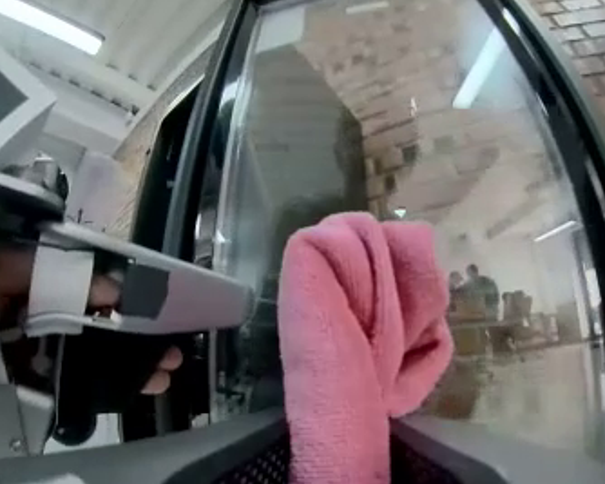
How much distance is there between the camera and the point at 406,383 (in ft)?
0.28

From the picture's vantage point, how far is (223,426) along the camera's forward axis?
0.241 feet

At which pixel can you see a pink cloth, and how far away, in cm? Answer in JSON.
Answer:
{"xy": [355, 403], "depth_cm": 7.1}

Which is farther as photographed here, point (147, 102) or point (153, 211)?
point (147, 102)

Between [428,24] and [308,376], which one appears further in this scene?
[428,24]

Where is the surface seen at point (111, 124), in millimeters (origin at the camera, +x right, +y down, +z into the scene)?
(-2054, -1278, 2607)

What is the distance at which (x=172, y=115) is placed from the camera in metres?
0.61

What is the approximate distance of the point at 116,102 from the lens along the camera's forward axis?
2631 millimetres

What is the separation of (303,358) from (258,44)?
0.42m

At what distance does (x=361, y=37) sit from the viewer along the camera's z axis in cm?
30.7

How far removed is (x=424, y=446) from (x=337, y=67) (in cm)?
36.1

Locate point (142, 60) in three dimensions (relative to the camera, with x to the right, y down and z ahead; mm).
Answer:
(-1555, -1735, 2261)

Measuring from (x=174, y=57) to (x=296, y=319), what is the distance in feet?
9.98

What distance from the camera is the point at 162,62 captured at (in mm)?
2306

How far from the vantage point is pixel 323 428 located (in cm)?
6.8

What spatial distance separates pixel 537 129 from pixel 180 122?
68.4 cm

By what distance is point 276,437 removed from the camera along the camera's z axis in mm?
72

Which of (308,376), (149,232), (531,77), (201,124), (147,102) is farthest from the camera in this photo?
(147,102)
